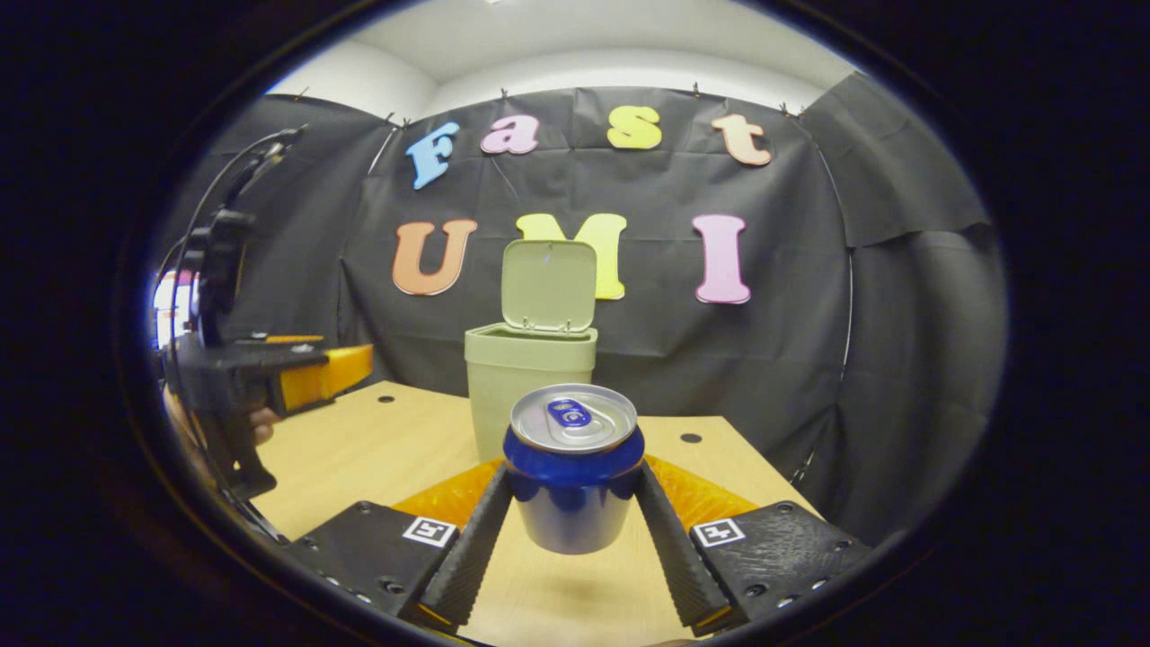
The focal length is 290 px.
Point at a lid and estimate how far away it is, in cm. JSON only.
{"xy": [549, 266], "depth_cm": 56.1}
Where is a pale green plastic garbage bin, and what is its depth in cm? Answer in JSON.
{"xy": [528, 353], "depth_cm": 39.9}
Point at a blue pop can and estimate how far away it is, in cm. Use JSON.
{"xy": [572, 441], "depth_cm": 10.3}
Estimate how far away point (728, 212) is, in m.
0.715
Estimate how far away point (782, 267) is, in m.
0.683
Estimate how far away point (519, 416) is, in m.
0.114
